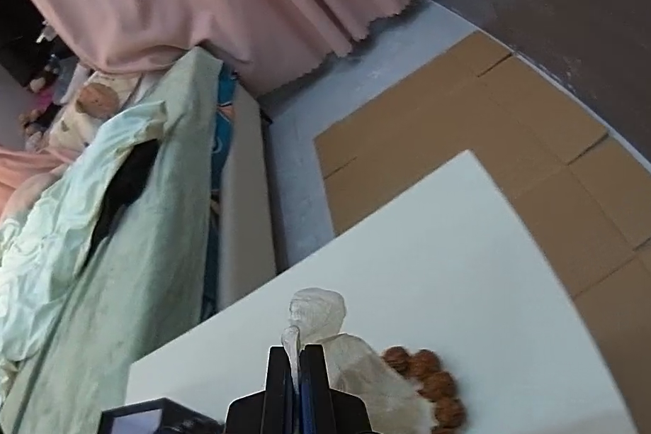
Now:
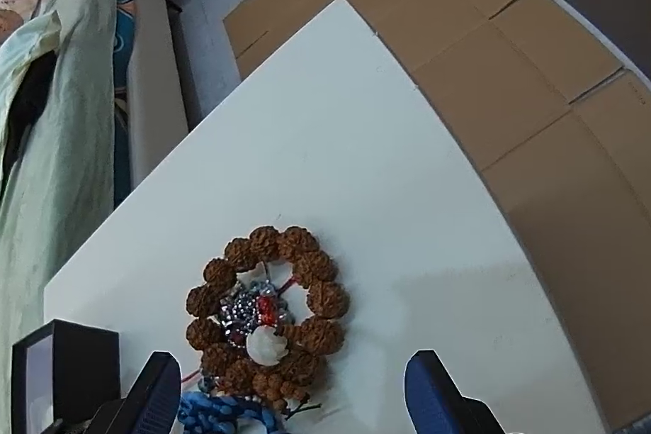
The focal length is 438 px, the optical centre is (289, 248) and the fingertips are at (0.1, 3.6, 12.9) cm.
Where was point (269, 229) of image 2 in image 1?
[401, 349]
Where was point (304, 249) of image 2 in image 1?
[433, 369]
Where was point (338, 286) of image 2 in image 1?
[459, 402]
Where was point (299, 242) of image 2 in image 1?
[430, 363]
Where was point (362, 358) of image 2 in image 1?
out of view
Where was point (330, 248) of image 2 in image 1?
[454, 370]
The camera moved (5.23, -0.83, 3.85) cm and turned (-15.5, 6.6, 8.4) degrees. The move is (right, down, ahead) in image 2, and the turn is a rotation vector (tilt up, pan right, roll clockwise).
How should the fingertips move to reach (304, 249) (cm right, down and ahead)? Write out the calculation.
In image 1: (433, 369)
Lens distortion: too large to triangulate
Depth ≈ 21.8 cm
Right of the camera = (x - centre x) · depth / focal length = (304 - 289) · 21.8 / 438 = 0.7 cm
Down from the camera = (y - centre y) · depth / focal length = (249 - 248) · 21.8 / 438 = 0.0 cm
From the fingertips = (right, down, depth) - fingertips = (0.7, 0.0, 21.8) - (0.1, 3.6, 12.9) = (0.6, -3.6, 8.9) cm
Between the fingers? no
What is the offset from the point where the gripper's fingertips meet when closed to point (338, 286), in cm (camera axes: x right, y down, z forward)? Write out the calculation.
In image 1: (459, 402)
Lens distortion: too large to triangulate
Depth ≈ 20.5 cm
Right of the camera = (x - centre x) · depth / focal length = (338 - 289) · 20.5 / 438 = 2.3 cm
Down from the camera = (y - centre y) · depth / focal length = (286 - 248) · 20.5 / 438 = 1.8 cm
From the fingertips = (right, down, depth) - fingertips = (2.3, 1.8, 20.5) - (0.1, 3.6, 12.9) = (2.2, -1.8, 7.6) cm
Between the fingers? no
